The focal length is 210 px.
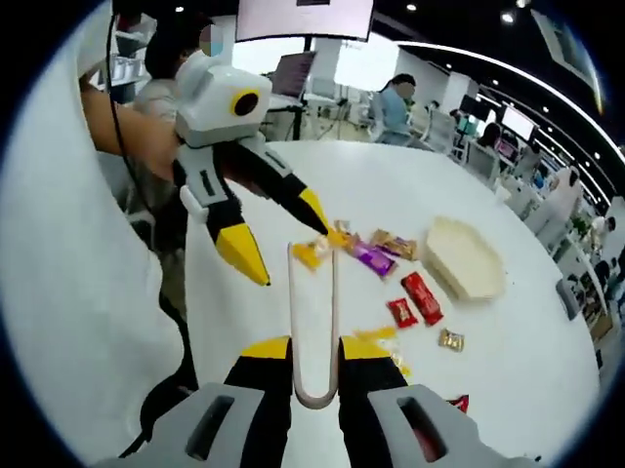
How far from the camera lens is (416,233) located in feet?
1.23

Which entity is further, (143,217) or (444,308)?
(143,217)

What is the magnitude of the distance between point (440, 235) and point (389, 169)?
304 mm

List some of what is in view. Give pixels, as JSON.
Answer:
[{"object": "white round bench", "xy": [508, 390]}]

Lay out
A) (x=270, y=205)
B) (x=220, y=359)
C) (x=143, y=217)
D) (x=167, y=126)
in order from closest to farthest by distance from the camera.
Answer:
(x=167, y=126)
(x=220, y=359)
(x=270, y=205)
(x=143, y=217)

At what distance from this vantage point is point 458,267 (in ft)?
1.04

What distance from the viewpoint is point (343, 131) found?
3.52 metres

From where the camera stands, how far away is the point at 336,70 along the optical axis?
3383 mm

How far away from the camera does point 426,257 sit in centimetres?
32.9

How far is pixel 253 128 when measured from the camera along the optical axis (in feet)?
0.55

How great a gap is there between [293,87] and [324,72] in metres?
4.08

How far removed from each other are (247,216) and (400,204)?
33.1 centimetres

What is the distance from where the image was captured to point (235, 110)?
12.9 cm

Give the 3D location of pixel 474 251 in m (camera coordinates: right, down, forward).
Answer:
(0.346, 0.021, 0.358)

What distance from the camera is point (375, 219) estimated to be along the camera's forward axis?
384mm

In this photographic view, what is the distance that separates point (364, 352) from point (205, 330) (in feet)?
0.64

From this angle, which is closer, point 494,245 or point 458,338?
point 458,338

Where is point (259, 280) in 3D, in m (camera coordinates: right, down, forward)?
(-0.040, 0.027, 0.138)
